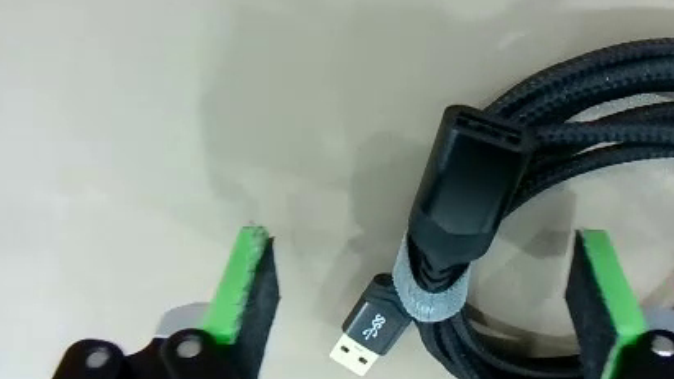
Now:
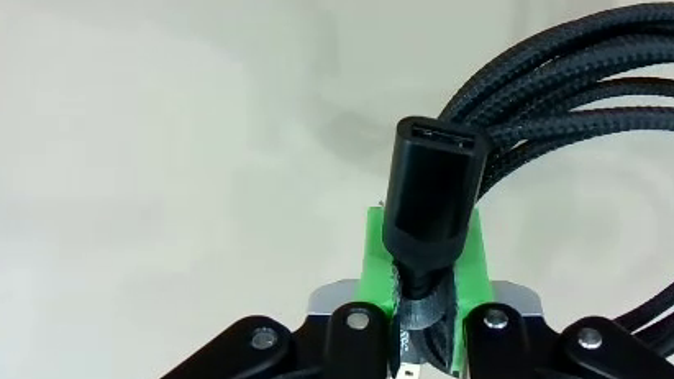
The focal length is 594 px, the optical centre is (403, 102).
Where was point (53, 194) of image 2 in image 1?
[11, 308]
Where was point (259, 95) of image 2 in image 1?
[234, 212]
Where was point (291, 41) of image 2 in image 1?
[267, 144]
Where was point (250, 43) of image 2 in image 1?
[213, 147]
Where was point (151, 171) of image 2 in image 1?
[115, 292]
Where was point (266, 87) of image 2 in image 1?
[241, 202]
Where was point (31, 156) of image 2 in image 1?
out of view
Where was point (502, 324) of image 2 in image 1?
on the gripper
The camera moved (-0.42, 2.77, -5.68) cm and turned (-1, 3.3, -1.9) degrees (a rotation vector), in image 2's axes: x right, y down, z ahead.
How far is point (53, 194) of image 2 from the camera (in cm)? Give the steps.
Match in image 1: (11, 308)
Lens distortion: too large to triangulate
Estimated depth ≈ 22.4 cm
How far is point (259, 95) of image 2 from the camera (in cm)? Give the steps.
Match in image 1: (234, 212)
Lens distortion: too large to triangulate
Estimated depth ≈ 20.9 cm
